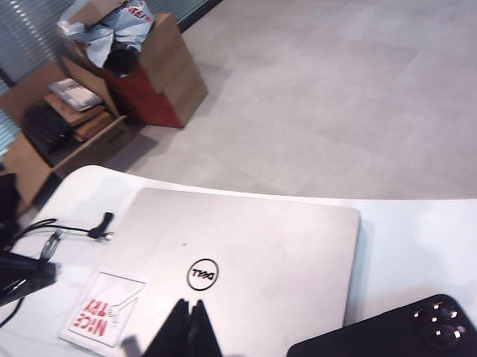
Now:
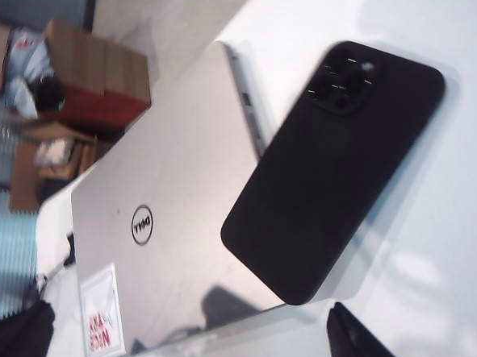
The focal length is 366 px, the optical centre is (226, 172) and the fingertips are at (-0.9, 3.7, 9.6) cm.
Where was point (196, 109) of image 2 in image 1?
[307, 238]
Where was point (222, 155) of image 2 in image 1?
[314, 291]
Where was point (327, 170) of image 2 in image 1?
out of view
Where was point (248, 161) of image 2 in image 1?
[335, 315]
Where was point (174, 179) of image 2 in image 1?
[257, 267]
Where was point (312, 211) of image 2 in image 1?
out of view
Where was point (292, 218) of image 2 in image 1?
out of view
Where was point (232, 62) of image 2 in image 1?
[357, 234]
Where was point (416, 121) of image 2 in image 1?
out of view
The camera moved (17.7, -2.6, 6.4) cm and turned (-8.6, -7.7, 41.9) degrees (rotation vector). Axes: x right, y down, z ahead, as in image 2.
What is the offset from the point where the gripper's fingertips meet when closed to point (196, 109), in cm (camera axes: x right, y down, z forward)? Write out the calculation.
Same point in image 1: (307, 238)
Lens distortion: small
Without the rotation = (307, 238) rotated by (8.6, 7.7, -41.9) degrees = (361, 97)
Disparity in x = 361 - 196 = 165 px
Pixels from centre = 361 - 226 = 135 px
Depth = (focal length * move right - pixels from centre * move ahead) / disparity = (366 * 17.7 - 135 * 6.4) / 165 = (6478.2 - 864) / 165 = 5614.2 / 165 = 34.0 cm
Right of the camera = (x - centre x) * depth / focal length = (196 - 226) * 34.0 / 366 = -2.8 cm
Down from the camera = (y - centre y) * depth / focal length = (109 - 172) * 34.0 / 366 = -5.9 cm
Offset = (right, down, depth) - fingertips = (-2.8, -5.9, 34.0) - (-0.9, 3.7, 9.6) = (-1.9, -9.6, 24.4) cm
If I closed now, would that point be between the fingertips? no
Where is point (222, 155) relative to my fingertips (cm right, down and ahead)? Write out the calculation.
Same point in image 1: (314, 291)
Lens distortion: small
Without the rotation = (314, 291) rotated by (8.6, 7.7, -41.9) degrees = (402, 134)
Disparity in x = 402 - 222 = 180 px
Pixels from centre = 402 - 226 = 176 px
Depth = (focal length * move right - pixels from centre * move ahead) / disparity = (366 * 17.7 - 176 * 6.4) / 180 = (6478.2 - 1126.4) / 180 = 5351.8 / 180 = 29.7 cm
Right of the camera = (x - centre x) * depth / focal length = (222 - 226) * 29.7 / 366 = -0.3 cm
Down from the camera = (y - centre y) * depth / focal length = (155 - 172) * 29.7 / 366 = -1.4 cm
Offset = (right, down, depth) - fingertips = (-0.3, -1.4, 29.7) - (-0.9, 3.7, 9.6) = (0.6, -5.1, 20.1) cm
If I closed now, would that point be between the fingertips? no
